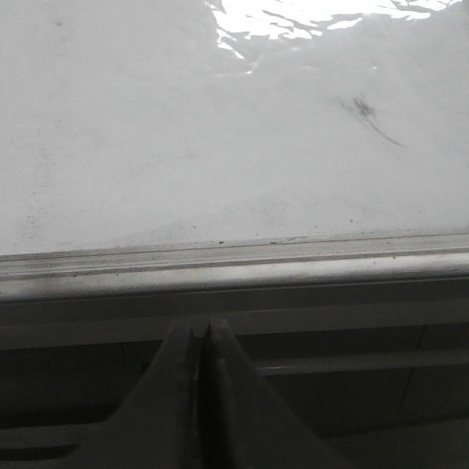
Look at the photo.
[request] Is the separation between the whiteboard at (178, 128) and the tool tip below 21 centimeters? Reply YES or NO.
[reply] YES
